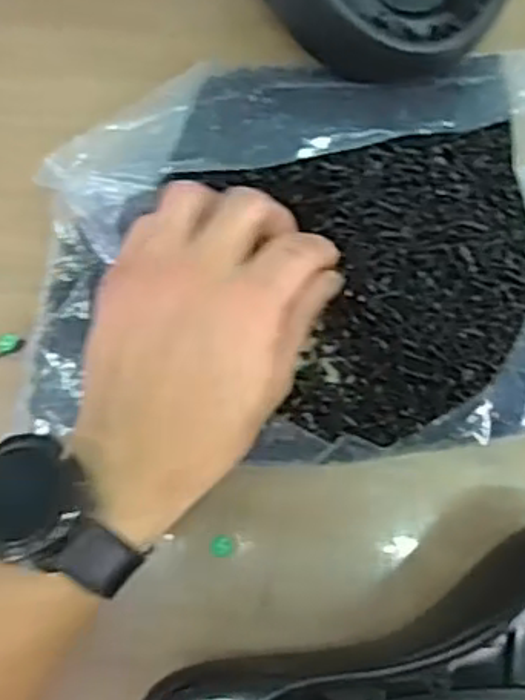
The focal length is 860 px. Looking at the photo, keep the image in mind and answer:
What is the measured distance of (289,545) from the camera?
40.1 centimetres

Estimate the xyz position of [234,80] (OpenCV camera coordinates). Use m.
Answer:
(-0.013, -0.131, 0.426)

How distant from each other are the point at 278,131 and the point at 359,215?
5.5cm

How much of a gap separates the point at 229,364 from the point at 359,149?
14.0 cm

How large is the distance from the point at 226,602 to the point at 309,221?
18.4 cm

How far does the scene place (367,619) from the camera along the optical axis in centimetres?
40.0

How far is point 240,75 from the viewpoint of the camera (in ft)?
1.41

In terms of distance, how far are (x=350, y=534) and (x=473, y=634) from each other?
8.2cm

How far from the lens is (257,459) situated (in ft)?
1.30

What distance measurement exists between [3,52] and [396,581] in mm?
325

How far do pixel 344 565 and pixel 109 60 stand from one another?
0.922 ft

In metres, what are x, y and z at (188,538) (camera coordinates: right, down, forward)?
(-0.034, 0.087, 0.397)

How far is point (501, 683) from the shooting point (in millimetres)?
350

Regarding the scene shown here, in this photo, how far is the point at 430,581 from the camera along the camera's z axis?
403 millimetres

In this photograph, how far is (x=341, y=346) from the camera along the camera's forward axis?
0.41m

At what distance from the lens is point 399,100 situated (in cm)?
42.5

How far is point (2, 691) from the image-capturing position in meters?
0.30

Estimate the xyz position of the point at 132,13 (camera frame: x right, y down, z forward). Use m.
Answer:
(-0.066, -0.175, 0.456)
